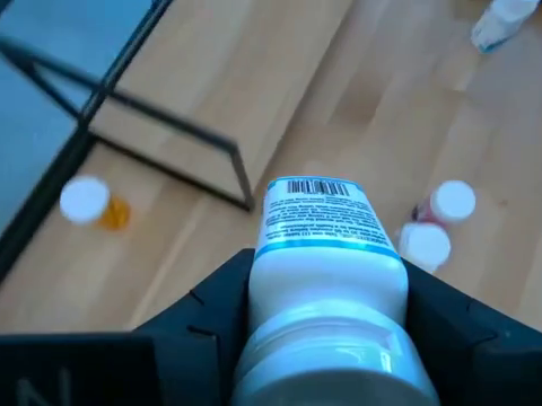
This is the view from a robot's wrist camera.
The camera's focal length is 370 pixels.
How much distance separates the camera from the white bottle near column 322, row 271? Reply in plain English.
Looking through the camera, the white bottle near column 322, row 271 is about 0.081 m away.
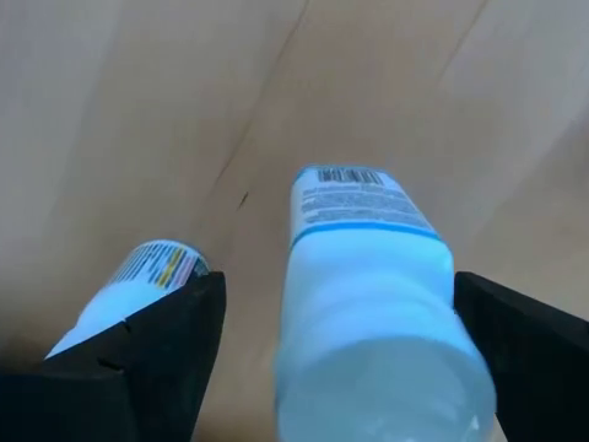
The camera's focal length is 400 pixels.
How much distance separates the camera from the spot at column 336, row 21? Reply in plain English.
Looking through the camera, the spot at column 336, row 21 is about 0.117 m away.
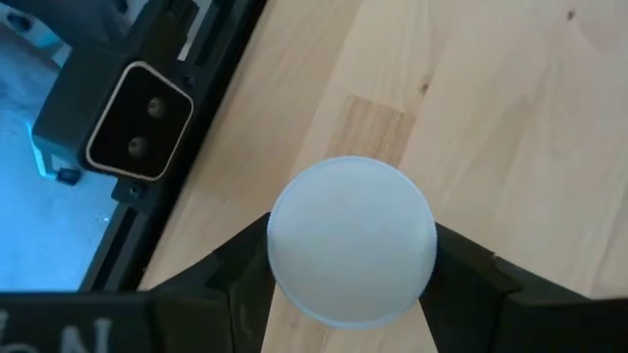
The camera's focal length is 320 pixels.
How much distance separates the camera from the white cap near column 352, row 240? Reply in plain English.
Looking through the camera, the white cap near column 352, row 240 is about 0.080 m away.
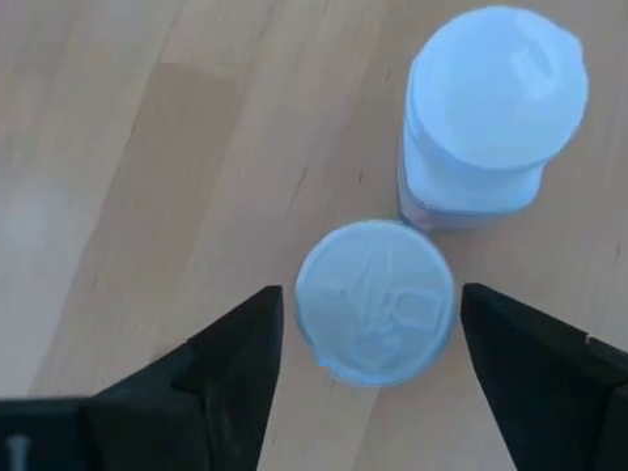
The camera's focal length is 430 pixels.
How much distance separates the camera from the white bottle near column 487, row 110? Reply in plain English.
Looking through the camera, the white bottle near column 487, row 110 is about 0.089 m away.
